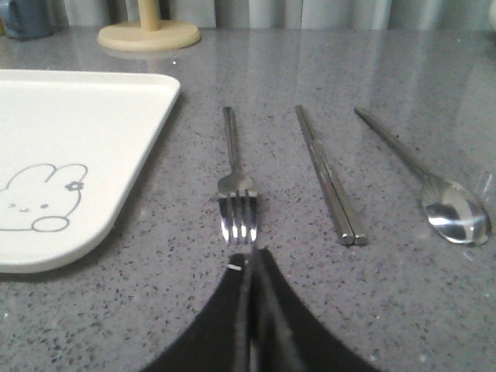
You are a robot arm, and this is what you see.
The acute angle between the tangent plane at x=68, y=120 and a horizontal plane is 0 deg.
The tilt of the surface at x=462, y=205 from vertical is 70 deg.
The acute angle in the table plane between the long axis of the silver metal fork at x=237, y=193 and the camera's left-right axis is 87 deg.
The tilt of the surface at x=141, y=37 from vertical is 87 deg.
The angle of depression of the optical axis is 35 deg.
